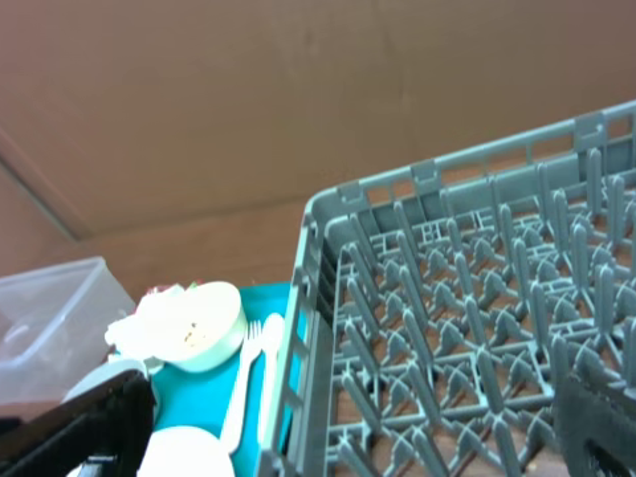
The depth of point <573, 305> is 370 mm.
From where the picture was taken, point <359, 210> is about 545 mm away.
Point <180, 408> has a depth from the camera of 504 mm.
